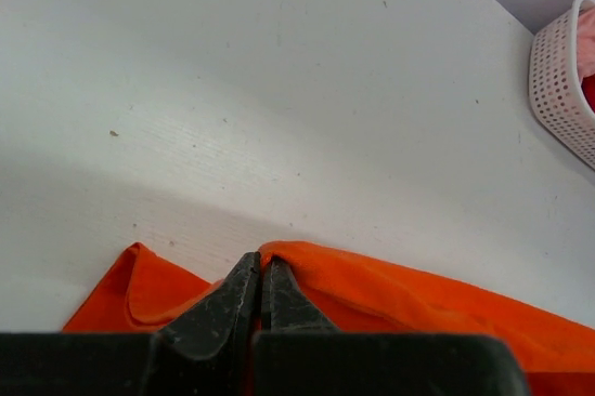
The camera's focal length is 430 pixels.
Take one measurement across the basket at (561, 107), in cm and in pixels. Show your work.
True size: about 27.1 cm
Edge pixels: (556, 18), (591, 166)
Size in the image = sqrt((591 - 556)^2 + (166 - 18)^2) = 152 px
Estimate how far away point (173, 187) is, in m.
0.38
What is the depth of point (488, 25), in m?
0.69
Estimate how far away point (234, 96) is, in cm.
42.7
